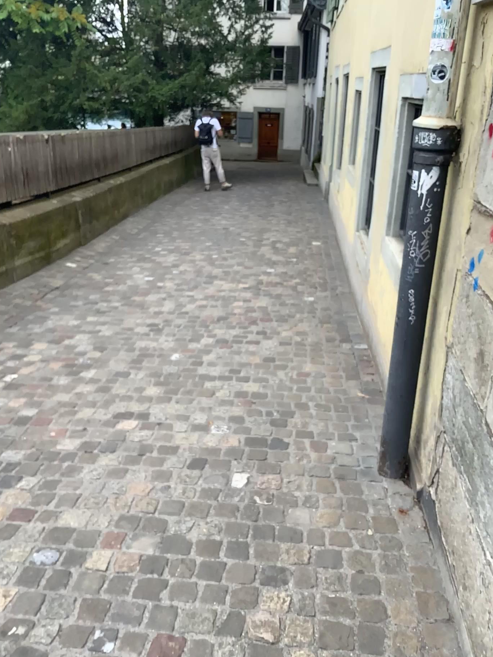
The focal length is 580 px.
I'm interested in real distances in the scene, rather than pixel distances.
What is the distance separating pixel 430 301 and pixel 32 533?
1.62 meters

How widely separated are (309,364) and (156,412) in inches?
40.8

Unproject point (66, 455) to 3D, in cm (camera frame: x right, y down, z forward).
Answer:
(-78, 55, 252)

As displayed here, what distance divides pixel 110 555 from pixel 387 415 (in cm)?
126

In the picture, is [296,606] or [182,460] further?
[182,460]

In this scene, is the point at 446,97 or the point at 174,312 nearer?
the point at 446,97

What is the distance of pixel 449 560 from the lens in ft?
5.61

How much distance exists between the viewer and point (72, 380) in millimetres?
3266

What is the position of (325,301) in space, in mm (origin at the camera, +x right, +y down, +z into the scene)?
(642, -215, 4698)

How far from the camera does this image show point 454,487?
68.5 inches

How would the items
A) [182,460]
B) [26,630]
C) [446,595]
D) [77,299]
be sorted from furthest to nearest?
[77,299]
[182,460]
[446,595]
[26,630]

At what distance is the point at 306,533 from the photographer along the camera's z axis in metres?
2.06

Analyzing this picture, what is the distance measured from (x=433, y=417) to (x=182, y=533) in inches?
39.5

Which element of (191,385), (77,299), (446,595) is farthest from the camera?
(77,299)

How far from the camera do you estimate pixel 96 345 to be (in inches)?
149

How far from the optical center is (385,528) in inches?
82.4

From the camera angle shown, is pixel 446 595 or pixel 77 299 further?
pixel 77 299

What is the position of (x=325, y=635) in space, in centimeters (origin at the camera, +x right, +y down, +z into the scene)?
(22, 87, 165)

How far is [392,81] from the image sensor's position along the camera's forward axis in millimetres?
3696

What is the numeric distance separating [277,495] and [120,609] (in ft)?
2.43

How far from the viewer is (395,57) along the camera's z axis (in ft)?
11.9

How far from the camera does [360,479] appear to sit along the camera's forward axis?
2.37 metres

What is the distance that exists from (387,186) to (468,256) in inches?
81.7
